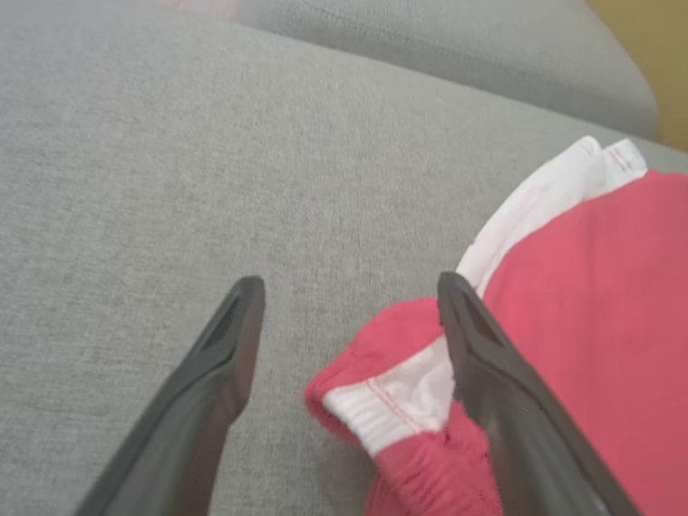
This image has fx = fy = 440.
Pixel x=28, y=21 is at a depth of 25.2 cm.
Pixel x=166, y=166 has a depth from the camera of 20.1 cm.
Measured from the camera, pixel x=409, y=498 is 10.4 cm away.
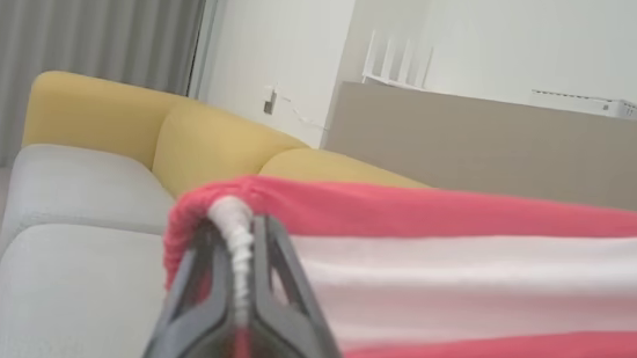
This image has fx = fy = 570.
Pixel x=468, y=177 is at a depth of 131.9 cm.
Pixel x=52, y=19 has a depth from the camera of 316.7 cm.
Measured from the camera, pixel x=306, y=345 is 7.4 cm away.
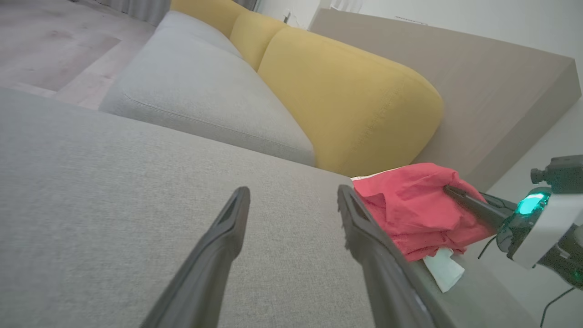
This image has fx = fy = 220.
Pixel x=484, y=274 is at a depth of 45.3 cm.
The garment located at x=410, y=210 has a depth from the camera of 30.2 cm.
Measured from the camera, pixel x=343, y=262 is 26.4 cm away.
